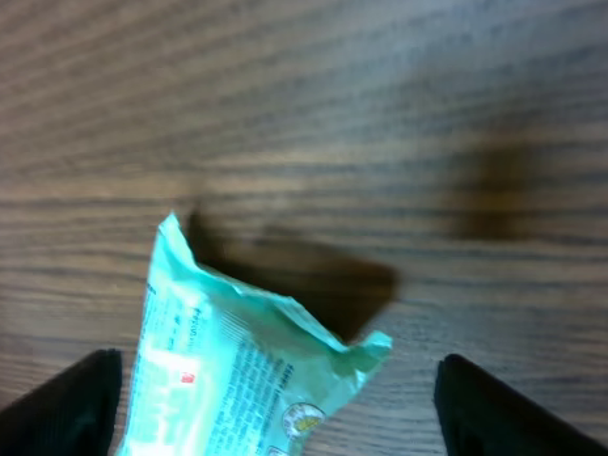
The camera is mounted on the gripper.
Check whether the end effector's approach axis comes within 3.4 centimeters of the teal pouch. Yes.
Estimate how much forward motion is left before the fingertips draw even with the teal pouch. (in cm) 2.0 centimeters.
